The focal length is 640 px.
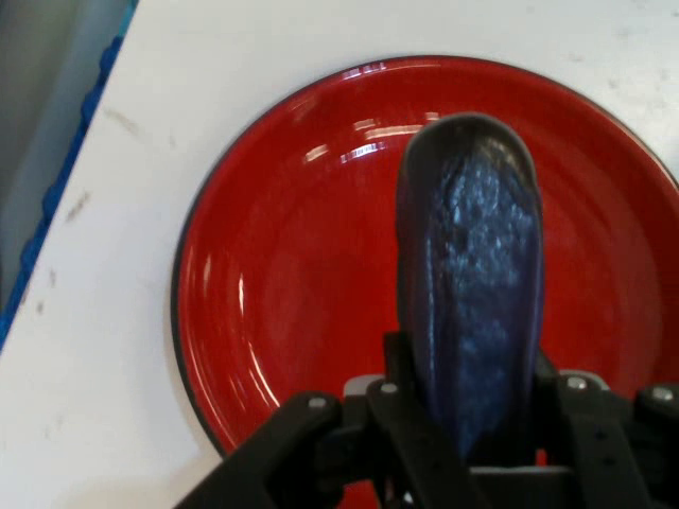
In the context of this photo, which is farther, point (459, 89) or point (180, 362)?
point (459, 89)

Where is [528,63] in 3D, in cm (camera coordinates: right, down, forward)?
(10.6, -10.8, 36.4)

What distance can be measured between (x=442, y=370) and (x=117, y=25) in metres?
0.64

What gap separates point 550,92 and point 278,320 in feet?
0.57

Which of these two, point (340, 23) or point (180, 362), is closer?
point (180, 362)

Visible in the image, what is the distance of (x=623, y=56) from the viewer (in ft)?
1.20

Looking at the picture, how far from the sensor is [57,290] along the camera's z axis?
1.034 ft

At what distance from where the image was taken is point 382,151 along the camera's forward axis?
33.6 centimetres

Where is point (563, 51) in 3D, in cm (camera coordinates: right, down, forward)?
(12.7, -11.5, 36.7)

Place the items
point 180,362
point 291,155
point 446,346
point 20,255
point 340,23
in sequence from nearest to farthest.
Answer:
point 446,346
point 180,362
point 291,155
point 340,23
point 20,255

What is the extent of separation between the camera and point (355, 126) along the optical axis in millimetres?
331

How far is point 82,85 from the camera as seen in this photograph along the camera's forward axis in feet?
2.12

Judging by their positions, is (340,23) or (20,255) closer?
(340,23)

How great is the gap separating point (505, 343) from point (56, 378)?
23.4 cm

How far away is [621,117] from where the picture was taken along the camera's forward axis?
353 millimetres

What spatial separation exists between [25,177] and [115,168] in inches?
13.05

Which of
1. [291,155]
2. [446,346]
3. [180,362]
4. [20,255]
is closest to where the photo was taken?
[446,346]

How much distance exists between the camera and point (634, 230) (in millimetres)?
313

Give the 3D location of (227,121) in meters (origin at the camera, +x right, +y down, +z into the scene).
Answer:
(-0.061, -0.072, 0.348)

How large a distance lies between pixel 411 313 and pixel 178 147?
22.6 cm

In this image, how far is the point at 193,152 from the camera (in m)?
0.34

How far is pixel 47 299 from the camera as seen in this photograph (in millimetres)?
314

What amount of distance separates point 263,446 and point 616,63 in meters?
0.33
